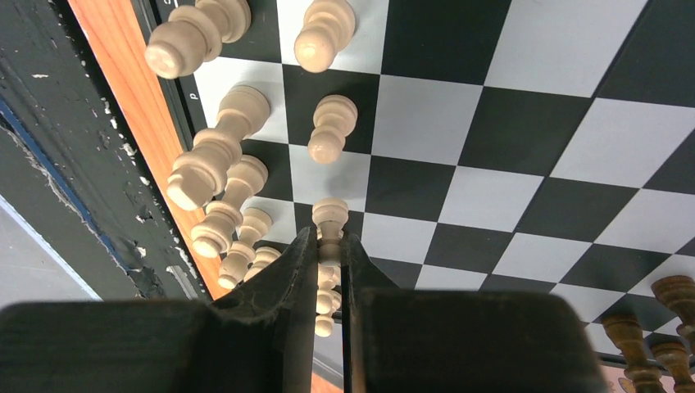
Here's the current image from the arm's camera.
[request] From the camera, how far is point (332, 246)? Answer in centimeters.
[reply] 14.0
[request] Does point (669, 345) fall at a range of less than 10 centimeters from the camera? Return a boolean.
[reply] false
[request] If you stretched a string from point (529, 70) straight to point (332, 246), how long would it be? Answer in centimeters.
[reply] 9.3
